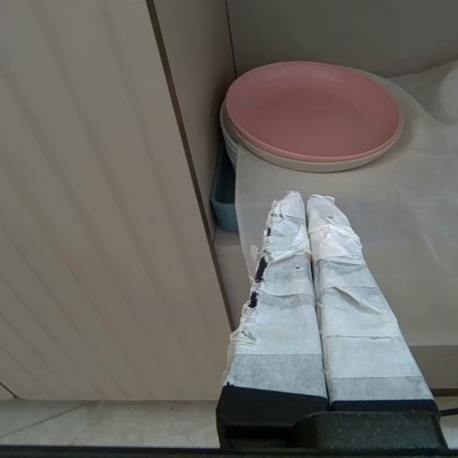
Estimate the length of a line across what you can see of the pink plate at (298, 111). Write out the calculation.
Physical size ≈ 19.3 cm
Edge pixels: (226, 111), (399, 111)
Apparent size = 399 - 226 = 173 px
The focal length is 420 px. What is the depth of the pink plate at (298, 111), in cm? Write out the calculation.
Distance = focal length × physical size / apparent size = 420 × 19.3 / 173 = 46.9 cm
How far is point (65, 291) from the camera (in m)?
0.458
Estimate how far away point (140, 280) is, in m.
0.441
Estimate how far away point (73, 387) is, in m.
0.632
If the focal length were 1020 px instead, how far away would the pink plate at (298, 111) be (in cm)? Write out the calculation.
Distance = focal length × physical size / apparent size = 1020 × 19.3 / 173 = 113.8 cm
